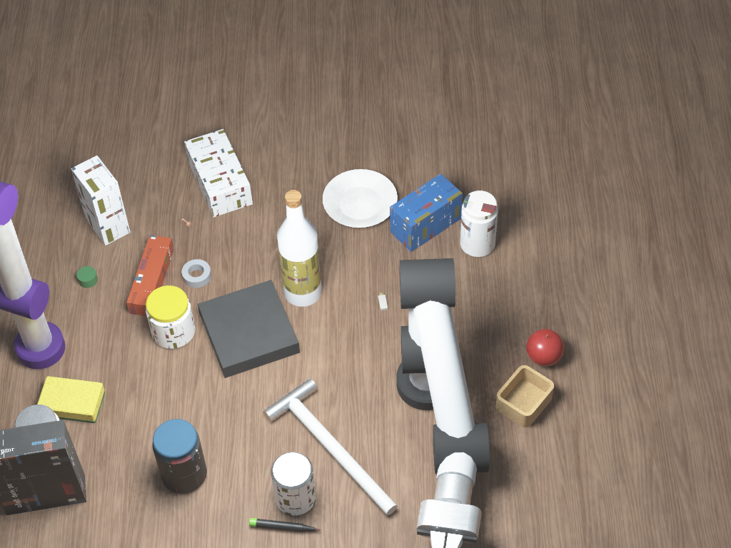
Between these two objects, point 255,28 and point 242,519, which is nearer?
point 242,519

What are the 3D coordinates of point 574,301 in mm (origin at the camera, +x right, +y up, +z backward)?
(413, -54, -2849)

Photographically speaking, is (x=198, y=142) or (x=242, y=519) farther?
(x=198, y=142)

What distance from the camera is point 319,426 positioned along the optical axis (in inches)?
105.04

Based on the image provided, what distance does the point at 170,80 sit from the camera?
3.23m

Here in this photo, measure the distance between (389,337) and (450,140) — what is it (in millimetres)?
523

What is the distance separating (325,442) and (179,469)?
280mm

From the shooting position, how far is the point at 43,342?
9.030ft

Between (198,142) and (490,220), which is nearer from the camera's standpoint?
(490,220)

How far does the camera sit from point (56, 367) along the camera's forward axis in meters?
2.79

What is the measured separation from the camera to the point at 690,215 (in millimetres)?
2968

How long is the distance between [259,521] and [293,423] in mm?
216

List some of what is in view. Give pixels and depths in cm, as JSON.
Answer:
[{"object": "jar", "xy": [179, 456], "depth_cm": 251.2}, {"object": "bottle", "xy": [299, 255], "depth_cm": 271.9}]

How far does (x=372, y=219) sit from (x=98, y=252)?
56.6 centimetres

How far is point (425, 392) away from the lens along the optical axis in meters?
2.69

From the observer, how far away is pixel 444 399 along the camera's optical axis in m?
2.54

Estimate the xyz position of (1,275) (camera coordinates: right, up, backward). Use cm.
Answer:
(-65.1, -0.2, -257.1)

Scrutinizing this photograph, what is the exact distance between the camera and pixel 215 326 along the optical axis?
2.79m
